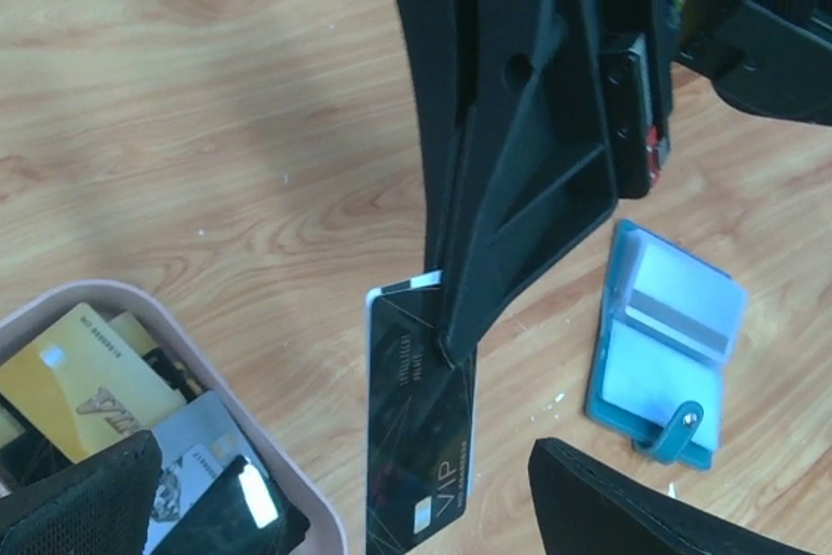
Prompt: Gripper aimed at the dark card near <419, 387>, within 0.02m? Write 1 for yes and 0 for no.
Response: 0

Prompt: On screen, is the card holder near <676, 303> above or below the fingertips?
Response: In the picture, the card holder near <676, 303> is above the fingertips.

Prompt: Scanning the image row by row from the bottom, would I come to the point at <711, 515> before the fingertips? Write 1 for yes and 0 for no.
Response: 1.

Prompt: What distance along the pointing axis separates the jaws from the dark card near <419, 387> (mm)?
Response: I'd say 34mm.

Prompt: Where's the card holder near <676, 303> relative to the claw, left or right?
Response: Right.

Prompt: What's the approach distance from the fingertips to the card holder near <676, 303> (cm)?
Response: Roughly 23.4cm.

